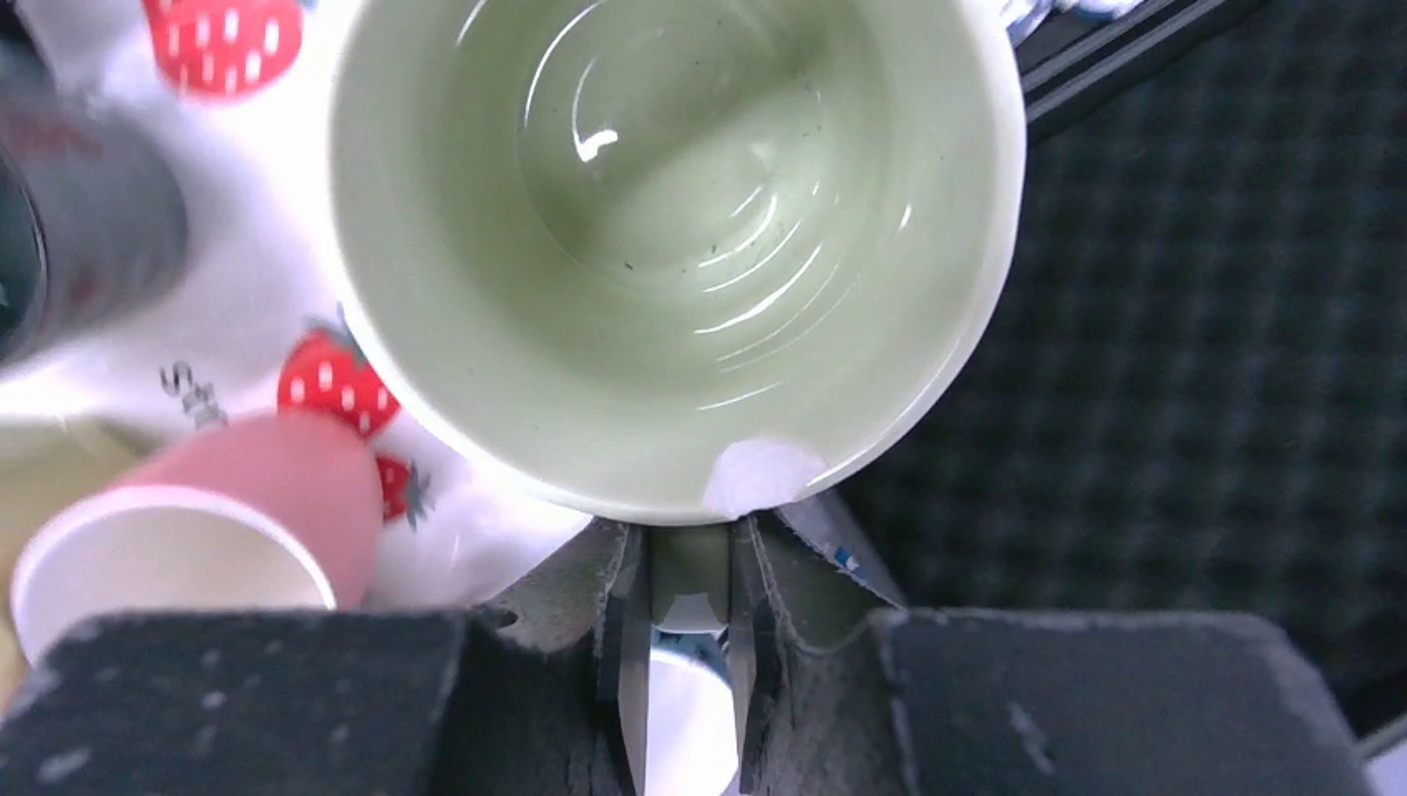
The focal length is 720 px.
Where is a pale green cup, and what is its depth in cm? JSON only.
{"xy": [676, 194], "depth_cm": 14.6}
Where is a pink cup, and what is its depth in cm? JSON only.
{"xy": [133, 539], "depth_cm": 22.1}
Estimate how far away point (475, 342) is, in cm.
11.5
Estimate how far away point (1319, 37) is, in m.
0.235
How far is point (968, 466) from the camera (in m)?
0.228
